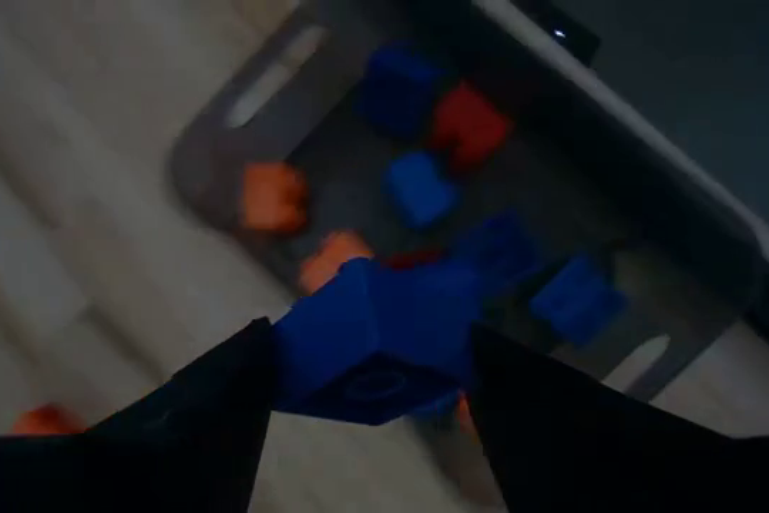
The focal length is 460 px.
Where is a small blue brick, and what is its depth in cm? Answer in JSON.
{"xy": [577, 301], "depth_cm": 20.9}
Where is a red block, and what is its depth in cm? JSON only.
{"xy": [470, 128], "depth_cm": 21.7}
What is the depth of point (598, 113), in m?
0.196
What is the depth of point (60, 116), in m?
0.298
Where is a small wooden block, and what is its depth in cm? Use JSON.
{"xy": [343, 247], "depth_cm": 22.2}
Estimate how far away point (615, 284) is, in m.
0.231
